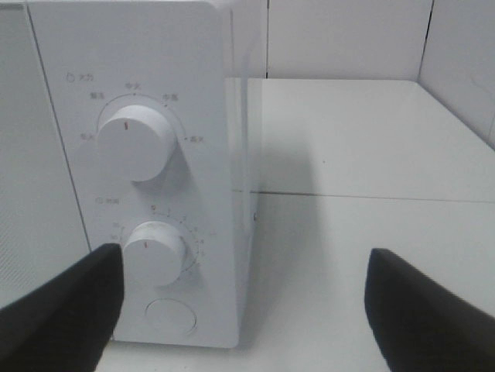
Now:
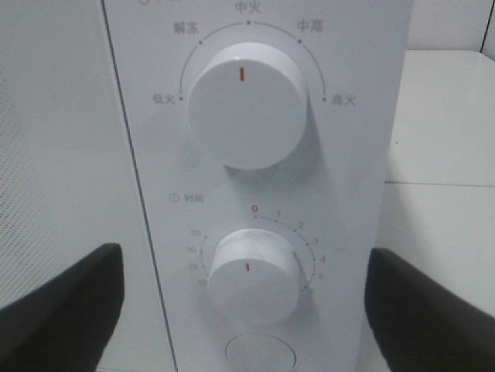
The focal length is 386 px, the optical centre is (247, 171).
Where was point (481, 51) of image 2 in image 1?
[417, 81]
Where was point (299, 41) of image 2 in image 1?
[165, 105]
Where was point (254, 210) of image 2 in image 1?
[153, 208]
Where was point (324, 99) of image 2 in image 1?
[185, 138]
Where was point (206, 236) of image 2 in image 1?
[122, 227]
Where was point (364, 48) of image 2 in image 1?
[204, 109]
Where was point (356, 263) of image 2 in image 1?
[224, 243]
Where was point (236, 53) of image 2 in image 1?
[125, 112]
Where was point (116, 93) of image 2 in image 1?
[57, 133]
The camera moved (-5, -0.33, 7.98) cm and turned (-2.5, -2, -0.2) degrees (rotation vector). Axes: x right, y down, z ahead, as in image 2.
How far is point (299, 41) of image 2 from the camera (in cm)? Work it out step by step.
In image 1: (165, 105)
Lens distortion: small
Without the rotation = (165, 105) rotated by (2.5, 2, 0.2) degrees = (179, 88)
Shift in x = 179 - 299 = -120 px
Pixels from centre = 179 - 247 = -68 px
Depth = (focal length * move right - pixels from centre * move ahead) / shift = (386 * (-5) - (-68) * 7.98) / (-120) = (-1930 - (-542.64)) / (-120) = -1387.36 / (-120) = 11.6 cm
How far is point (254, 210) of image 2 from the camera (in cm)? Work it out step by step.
In image 1: (153, 208)
Lens distortion: small
Without the rotation = (153, 208) rotated by (2.5, 2, 0.2) degrees = (167, 191)
Shift in x = 167 - 254 = -87 px
Pixels from centre = 167 - 247 = -80 px
Depth = (focal length * move right - pixels from centre * move ahead) / shift = (386 * (-5) - (-80) * 7.98) / (-87) = (-1930 - (-638.4)) / (-87) = -1291.6 / (-87) = 14.8 cm
